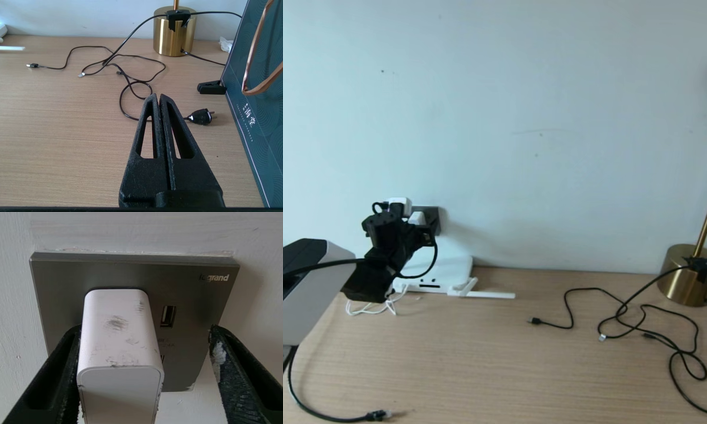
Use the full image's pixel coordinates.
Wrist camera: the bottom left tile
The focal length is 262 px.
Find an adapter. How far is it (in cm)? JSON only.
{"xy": [118, 364], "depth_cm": 8.1}
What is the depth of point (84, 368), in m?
0.081
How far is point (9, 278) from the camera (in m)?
0.122
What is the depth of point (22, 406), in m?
0.074
